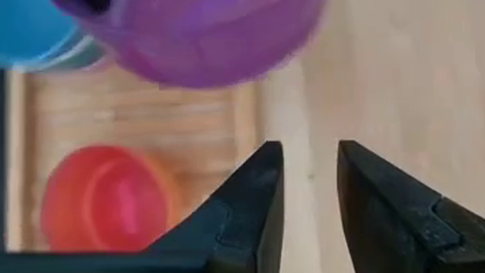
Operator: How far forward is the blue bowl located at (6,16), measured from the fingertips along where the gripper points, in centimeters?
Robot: 25.5
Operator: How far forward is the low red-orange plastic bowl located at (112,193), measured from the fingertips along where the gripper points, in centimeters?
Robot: 24.6
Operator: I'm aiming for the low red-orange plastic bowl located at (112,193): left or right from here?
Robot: left
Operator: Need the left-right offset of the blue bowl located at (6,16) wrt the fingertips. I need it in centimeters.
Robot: left 22.6
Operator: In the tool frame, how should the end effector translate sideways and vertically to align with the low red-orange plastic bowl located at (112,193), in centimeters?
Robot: left 15.6, down 16.8
